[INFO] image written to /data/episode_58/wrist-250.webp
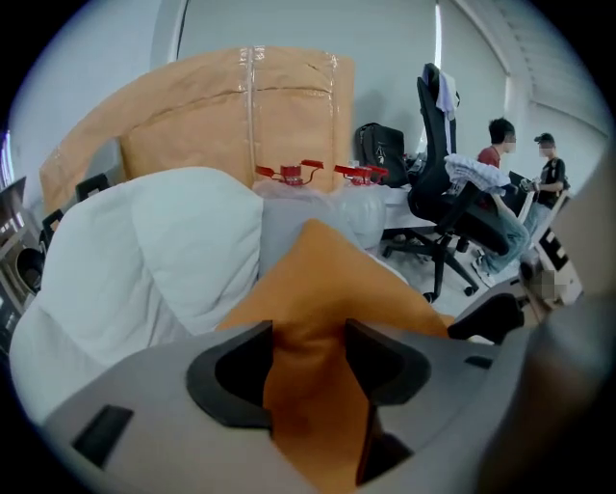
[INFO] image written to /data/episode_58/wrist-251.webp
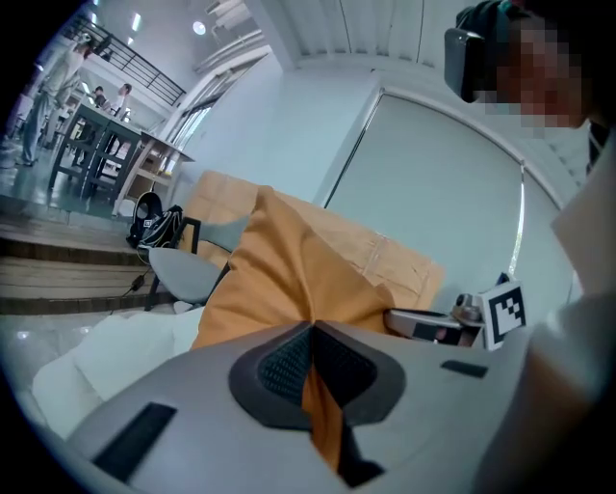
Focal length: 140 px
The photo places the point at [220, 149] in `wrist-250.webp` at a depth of 45.0 centimeters.
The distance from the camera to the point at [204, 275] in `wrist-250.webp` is 19.9 centimeters.
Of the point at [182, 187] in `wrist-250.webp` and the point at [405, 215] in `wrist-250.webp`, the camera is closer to the point at [182, 187] in `wrist-250.webp`.
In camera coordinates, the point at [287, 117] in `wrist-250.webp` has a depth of 44.1 centimeters.
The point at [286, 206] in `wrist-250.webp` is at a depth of 28.1 centimeters.
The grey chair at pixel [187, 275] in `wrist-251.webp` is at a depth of 52.2 centimeters.
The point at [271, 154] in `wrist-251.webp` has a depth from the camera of 100.8 centimeters.
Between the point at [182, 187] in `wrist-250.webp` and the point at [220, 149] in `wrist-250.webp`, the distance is 40.3 centimeters.
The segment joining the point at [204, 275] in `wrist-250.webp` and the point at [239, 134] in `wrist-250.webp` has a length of 53.6 centimeters.
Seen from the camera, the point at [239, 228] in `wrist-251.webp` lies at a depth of 86.4 centimeters.
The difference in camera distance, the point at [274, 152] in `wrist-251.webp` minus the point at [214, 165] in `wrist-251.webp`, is -21.1 centimeters.
